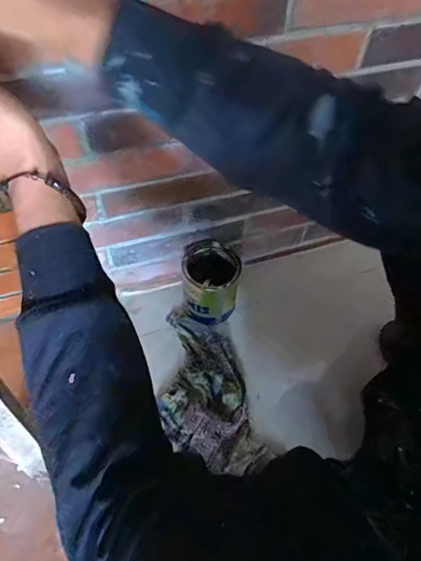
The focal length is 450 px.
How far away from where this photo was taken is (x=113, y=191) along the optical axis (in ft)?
2.05

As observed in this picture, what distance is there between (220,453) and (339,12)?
0.60m

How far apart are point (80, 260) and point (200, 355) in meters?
0.47

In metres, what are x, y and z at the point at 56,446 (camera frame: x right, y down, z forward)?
(-0.100, 0.108, 0.291)

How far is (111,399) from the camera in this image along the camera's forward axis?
0.31m

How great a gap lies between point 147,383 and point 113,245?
0.41 meters

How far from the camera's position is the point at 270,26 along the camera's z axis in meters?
0.50

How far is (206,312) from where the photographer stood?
0.78 m

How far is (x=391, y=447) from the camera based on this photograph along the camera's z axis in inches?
24.95

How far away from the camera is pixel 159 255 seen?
772 millimetres

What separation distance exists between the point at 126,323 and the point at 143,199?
34.7 cm

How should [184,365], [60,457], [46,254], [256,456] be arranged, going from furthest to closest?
[184,365]
[256,456]
[46,254]
[60,457]

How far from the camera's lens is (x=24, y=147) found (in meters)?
0.32

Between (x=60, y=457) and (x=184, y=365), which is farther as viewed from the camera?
(x=184, y=365)

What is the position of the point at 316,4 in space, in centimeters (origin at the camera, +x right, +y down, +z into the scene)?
(11.7, -30.6, 49.5)

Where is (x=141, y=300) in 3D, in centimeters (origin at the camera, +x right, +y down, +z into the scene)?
(-12.7, 3.7, 82.1)

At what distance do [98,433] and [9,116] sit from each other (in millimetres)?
226

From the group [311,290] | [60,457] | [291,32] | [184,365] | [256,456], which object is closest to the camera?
[60,457]

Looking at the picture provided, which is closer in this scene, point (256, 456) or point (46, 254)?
point (46, 254)

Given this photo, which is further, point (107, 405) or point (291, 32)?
point (291, 32)

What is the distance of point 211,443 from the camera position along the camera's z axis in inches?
26.39

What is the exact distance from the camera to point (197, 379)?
28.59 inches

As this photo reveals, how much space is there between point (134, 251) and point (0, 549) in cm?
45.7
